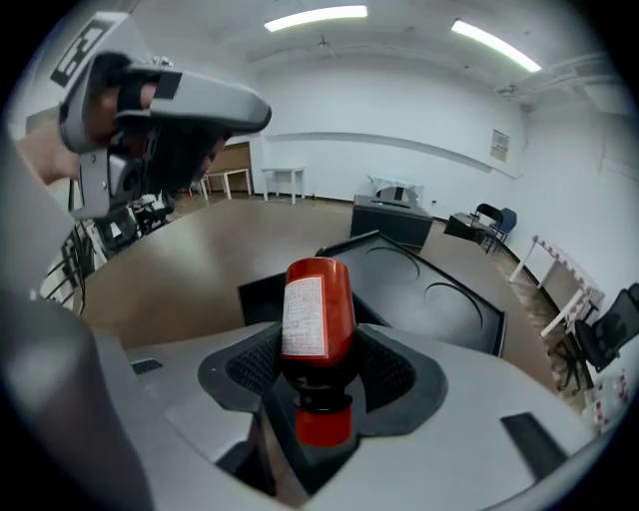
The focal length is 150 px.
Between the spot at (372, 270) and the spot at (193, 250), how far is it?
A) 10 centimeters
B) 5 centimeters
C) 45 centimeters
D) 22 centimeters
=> C) 45 centimeters
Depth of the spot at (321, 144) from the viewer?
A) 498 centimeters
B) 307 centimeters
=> B) 307 centimeters
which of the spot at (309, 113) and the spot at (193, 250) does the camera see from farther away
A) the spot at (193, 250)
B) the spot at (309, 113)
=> B) the spot at (309, 113)
